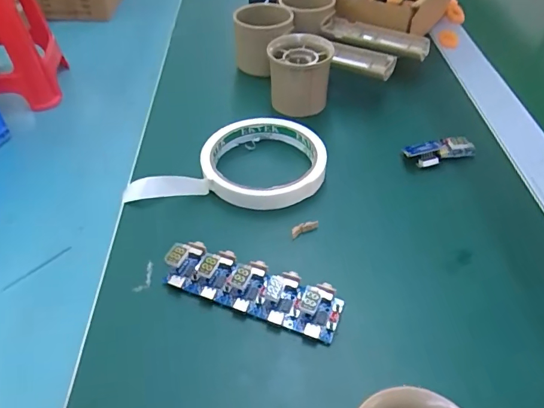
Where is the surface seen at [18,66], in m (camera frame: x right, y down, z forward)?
(-0.832, -0.450, 1.456)

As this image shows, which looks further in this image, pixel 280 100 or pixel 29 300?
pixel 29 300

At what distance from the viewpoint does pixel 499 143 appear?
373 mm

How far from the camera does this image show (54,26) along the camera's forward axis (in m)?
1.89

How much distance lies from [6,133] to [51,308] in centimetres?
59.2

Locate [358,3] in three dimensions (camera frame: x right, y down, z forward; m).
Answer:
(0.093, -0.217, 0.480)

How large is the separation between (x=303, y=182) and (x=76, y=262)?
3.386ft

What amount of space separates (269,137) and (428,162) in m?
0.13

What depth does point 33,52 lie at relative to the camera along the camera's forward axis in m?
1.46

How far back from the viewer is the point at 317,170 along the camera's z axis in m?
0.33

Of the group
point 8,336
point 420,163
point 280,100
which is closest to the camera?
point 420,163

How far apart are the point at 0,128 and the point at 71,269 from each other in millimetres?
529

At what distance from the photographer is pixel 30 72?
1.45 metres

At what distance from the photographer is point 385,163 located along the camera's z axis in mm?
358

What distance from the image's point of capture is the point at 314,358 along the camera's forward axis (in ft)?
0.80

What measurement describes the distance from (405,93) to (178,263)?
0.934 ft

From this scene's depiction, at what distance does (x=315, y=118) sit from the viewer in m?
0.40

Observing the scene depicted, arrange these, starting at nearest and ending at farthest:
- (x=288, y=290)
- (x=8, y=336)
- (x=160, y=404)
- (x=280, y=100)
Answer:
(x=160, y=404)
(x=288, y=290)
(x=280, y=100)
(x=8, y=336)

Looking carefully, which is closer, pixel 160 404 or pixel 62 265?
pixel 160 404

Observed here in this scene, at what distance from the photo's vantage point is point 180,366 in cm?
24.8

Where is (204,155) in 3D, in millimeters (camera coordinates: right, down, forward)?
(-52, -38, 343)

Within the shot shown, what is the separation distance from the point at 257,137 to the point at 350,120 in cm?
8.8

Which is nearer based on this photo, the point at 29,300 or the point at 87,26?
the point at 29,300
